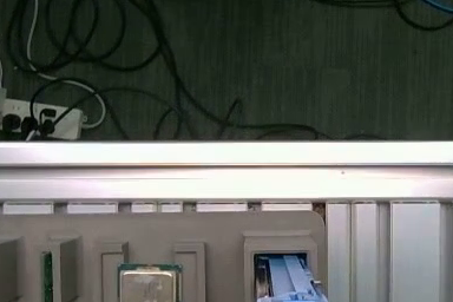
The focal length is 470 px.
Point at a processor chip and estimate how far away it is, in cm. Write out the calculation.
Location: (149, 288)
Edge pixels: (119, 296), (178, 296)
Apparent span = 178 - 119 = 59 px
Actual span ≈ 3.4 cm
Distance from the camera = focal length × actual span / apparent span = 470 × 3.4 / 59 = 27.1 cm
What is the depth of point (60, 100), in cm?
112.2
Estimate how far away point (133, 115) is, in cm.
112.1
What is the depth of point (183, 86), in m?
1.122
